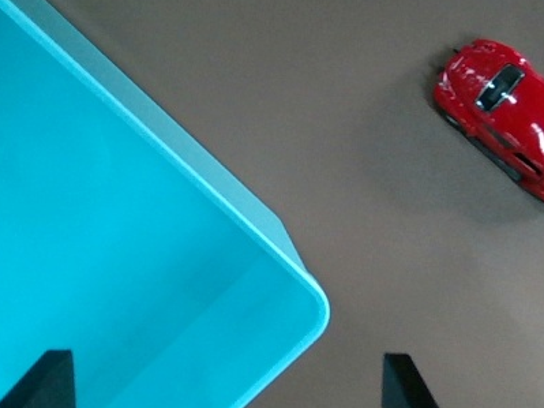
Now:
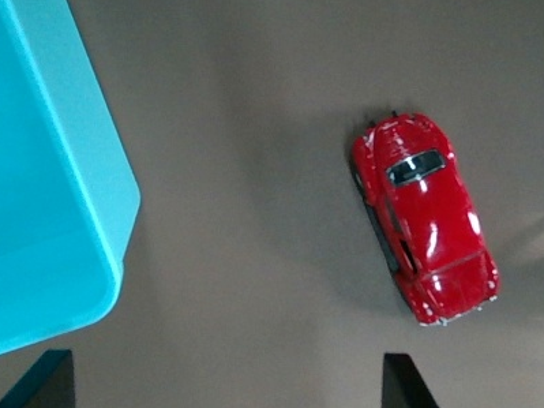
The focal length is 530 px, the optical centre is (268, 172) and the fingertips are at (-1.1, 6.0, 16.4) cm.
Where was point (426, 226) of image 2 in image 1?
[531, 130]
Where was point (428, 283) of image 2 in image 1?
out of view
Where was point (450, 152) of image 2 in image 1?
[520, 58]
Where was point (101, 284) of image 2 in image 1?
[308, 297]
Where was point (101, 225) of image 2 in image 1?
[277, 247]
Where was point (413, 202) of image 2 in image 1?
[510, 116]
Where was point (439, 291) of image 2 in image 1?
out of view
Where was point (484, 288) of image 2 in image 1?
out of view
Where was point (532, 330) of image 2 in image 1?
out of view
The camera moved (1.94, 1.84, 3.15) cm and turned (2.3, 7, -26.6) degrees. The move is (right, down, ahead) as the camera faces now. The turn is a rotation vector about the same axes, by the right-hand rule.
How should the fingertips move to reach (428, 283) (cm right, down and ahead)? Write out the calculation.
In image 1: out of view, so can't triangulate
Depth ≈ 24.5 cm
Right of the camera = (x - centre x) × depth / focal length = (428 - 268) × 24.5 / 530 = 7.4 cm
Down from the camera = (y - centre y) × depth / focal length = (283 - 172) × 24.5 / 530 = 5.1 cm
From the fingertips = (right, down, depth) - fingertips = (7.4, 5.1, 24.5) - (-1.1, 6.0, 16.4) = (8.5, -0.9, 8.1) cm
Between the fingers? no
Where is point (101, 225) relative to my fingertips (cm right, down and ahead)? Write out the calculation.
In image 1: (277, 247)
Lens distortion: small
With the camera's turn undone = (277, 247) rotated by (-2.3, -7, 26.6) degrees = (174, 250)
Shift in x = 174 - 101 = 73 px
Pixels from centre = 174 - 268 = -94 px
Depth = (focal length × move right - pixels from centre × move ahead) / shift = (530 × 1.94 - (-94) × 3.15) / 73 = (1028.2 - (-296.1)) / 73 = 1324.3 / 73 = 18.1 cm
Right of the camera = (x - centre x) × depth / focal length = (101 - 268) × 18.1 / 530 = -5.7 cm
Down from the camera = (y - centre y) × depth / focal length = (225 - 172) × 18.1 / 530 = 1.8 cm
From the fingertips = (right, down, depth) - fingertips = (-5.7, 1.8, 18.1) - (-1.1, 6.0, 16.4) = (-4.6, -4.2, 1.7) cm
Between the fingers? no
